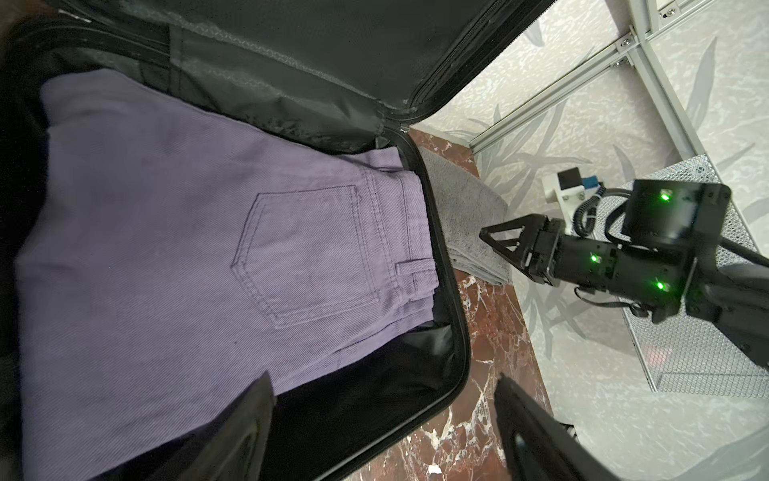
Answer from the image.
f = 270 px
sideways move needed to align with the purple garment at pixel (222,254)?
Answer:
left by 0.133 m
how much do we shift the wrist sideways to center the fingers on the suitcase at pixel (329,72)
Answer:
left by 0.055 m
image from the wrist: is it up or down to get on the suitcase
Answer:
up
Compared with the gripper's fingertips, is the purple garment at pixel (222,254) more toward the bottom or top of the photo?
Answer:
top
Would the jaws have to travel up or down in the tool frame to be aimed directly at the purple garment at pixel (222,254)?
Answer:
down
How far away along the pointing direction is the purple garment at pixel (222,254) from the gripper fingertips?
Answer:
0.138 m
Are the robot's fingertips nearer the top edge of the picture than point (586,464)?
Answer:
yes
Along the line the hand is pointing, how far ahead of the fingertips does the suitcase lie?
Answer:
0.281 m
